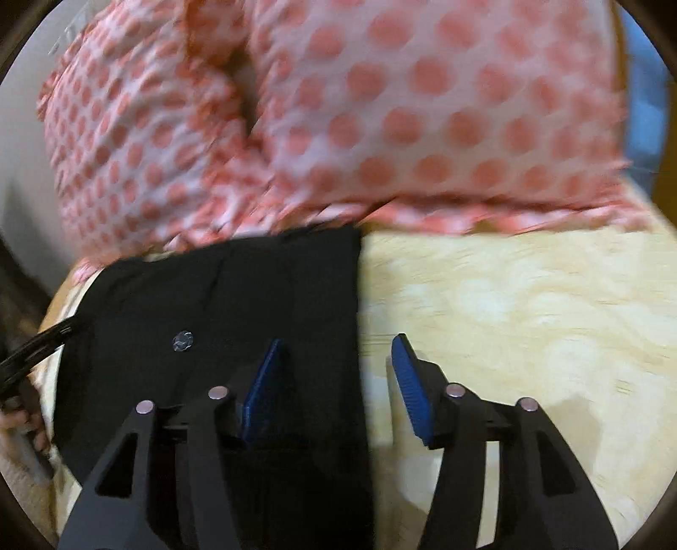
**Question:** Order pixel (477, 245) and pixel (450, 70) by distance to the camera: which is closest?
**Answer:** pixel (450, 70)

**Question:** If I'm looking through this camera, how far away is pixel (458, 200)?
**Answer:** ~19.1 cm

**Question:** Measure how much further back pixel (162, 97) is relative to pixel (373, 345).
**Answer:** ~2.5 cm

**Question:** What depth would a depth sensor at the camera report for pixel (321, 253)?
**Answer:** ~18.6 cm

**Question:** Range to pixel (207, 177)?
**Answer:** ~23.4 cm

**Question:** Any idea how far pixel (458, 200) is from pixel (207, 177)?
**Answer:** ~24.2 cm

